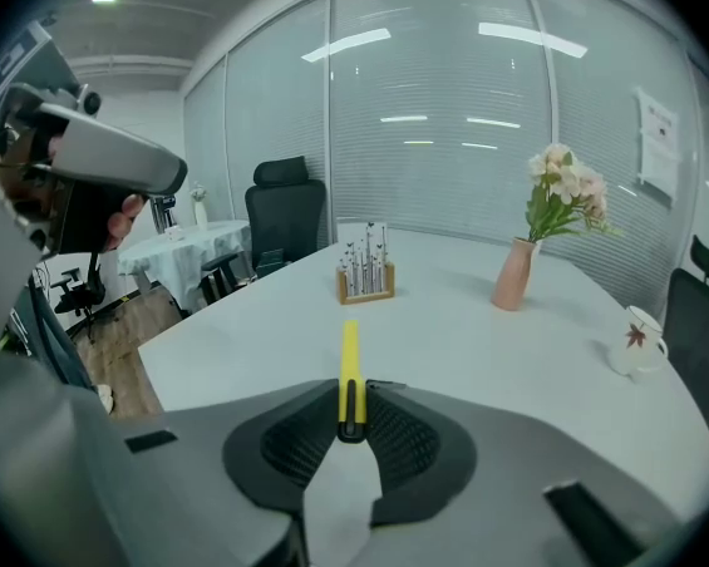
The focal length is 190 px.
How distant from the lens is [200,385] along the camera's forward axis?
172mm

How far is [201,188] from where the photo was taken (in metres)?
1.015

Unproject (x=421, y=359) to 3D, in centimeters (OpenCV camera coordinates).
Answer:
(8.4, 9.6, 22.2)

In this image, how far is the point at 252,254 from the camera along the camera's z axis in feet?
3.847

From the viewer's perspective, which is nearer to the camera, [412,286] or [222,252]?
[412,286]

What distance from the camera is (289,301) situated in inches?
13.55

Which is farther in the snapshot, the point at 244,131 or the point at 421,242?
the point at 244,131

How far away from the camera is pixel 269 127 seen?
105.7 cm

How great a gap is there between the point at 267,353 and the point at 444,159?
98.0 centimetres

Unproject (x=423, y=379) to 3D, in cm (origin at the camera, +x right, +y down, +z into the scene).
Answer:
(7.9, 10.9, 19.5)

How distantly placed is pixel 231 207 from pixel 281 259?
1153 millimetres

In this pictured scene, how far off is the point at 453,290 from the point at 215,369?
17.36 inches

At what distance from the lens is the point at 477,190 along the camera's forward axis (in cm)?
72.0

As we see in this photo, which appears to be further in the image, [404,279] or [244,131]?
[244,131]

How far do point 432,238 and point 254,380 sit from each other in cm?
80.8

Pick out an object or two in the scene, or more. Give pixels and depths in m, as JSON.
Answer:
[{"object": "knife", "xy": [350, 351], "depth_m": 0.137}]

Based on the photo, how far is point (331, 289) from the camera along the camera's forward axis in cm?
38.7

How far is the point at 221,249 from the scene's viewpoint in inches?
39.18
